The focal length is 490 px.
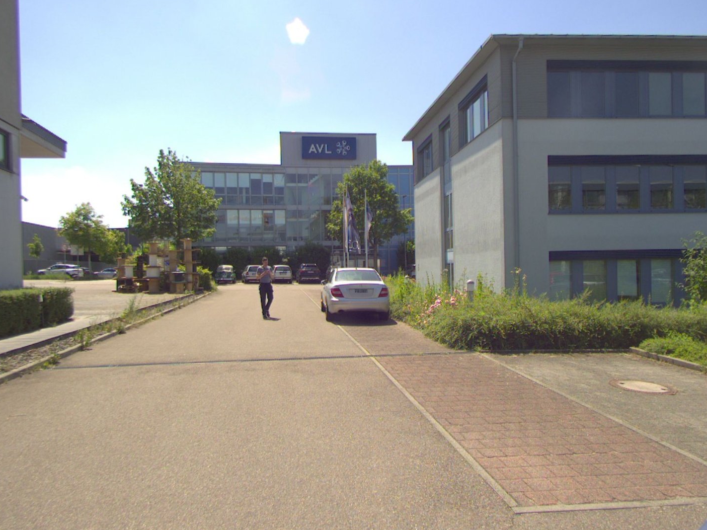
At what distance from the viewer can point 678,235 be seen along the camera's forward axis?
17811 mm

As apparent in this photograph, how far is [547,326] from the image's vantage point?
8970mm

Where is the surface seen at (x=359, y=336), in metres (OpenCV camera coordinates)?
(0.12, 1.45, 10.45)

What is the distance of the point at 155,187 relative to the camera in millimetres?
39413

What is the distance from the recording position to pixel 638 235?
695 inches

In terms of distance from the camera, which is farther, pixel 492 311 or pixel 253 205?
pixel 253 205

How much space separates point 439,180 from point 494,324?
17.1 m

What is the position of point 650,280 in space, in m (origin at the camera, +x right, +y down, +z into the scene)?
(10.39, 0.52, 17.85)

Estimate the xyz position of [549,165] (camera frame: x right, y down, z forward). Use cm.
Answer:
(669, -329, 1732)

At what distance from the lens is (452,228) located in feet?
78.1

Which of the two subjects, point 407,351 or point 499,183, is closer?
point 407,351

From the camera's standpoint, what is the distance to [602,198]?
17785 millimetres

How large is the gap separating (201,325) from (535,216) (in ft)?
38.1

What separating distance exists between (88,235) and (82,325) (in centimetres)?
3963

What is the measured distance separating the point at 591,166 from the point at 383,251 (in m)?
33.2

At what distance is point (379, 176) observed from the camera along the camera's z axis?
140 ft

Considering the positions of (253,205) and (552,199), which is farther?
(253,205)

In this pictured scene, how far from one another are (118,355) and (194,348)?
4.35 ft

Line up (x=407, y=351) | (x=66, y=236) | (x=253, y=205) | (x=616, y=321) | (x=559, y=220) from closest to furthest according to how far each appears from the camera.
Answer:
(x=407, y=351) < (x=616, y=321) < (x=559, y=220) < (x=66, y=236) < (x=253, y=205)

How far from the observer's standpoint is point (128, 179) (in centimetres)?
3775

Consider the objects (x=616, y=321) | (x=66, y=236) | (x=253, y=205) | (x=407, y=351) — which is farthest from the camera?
(x=253, y=205)

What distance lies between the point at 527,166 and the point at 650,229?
190 inches

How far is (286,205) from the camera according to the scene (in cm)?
5040
